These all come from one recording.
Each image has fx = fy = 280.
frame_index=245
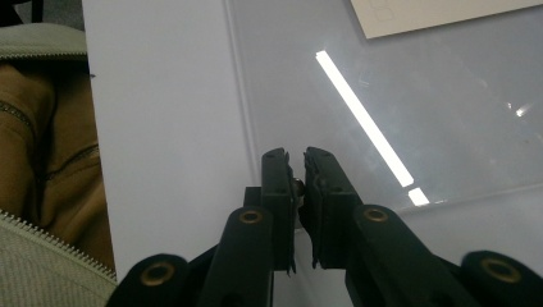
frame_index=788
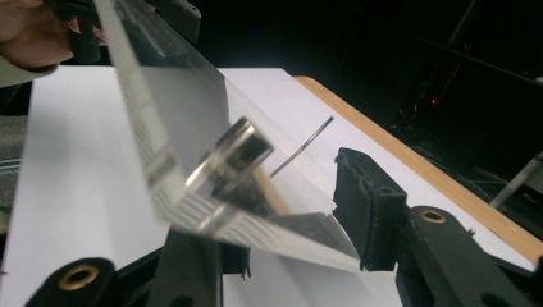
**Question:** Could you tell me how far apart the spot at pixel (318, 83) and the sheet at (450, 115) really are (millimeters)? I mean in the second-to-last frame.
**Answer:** 62

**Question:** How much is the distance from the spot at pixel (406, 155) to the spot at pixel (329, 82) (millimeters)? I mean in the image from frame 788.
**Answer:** 1079

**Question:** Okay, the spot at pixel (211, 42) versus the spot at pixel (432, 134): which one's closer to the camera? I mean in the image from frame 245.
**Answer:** spot at pixel (432, 134)

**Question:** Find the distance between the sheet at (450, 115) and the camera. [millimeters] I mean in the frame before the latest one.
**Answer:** 126

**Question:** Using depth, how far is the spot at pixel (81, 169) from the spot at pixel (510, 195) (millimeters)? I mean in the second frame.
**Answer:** 1810

